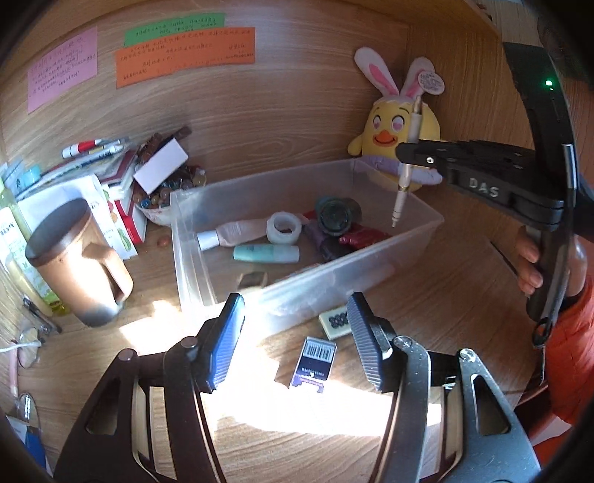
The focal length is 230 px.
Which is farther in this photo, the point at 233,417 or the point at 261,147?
the point at 261,147

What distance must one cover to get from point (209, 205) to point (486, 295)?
1.213 feet

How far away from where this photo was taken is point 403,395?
48 millimetres

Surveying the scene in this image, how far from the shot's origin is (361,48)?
282 millimetres

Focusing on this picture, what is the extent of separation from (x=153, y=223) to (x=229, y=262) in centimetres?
15.2

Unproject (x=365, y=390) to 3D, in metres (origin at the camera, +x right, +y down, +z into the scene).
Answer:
(0.056, 0.122, 0.152)

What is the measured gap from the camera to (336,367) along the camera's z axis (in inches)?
6.65

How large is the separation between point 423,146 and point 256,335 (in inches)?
8.06

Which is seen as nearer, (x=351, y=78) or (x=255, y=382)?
(x=255, y=382)

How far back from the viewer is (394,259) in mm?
206

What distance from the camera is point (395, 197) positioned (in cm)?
26.6

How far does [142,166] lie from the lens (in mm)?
225

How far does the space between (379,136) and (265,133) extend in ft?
0.62

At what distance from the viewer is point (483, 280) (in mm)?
239

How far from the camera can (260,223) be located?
282 millimetres

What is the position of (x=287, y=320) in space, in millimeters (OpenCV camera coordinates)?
(-8, 67, 183)

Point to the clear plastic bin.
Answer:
[427, 227]

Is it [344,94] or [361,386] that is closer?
[361,386]
